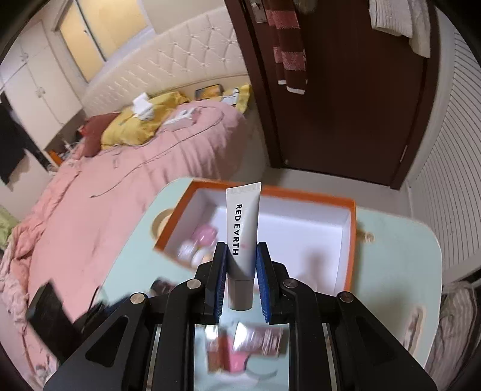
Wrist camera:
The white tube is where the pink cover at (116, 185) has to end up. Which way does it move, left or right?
right
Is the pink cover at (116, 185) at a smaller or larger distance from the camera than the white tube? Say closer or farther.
farther
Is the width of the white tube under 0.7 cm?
Nope.
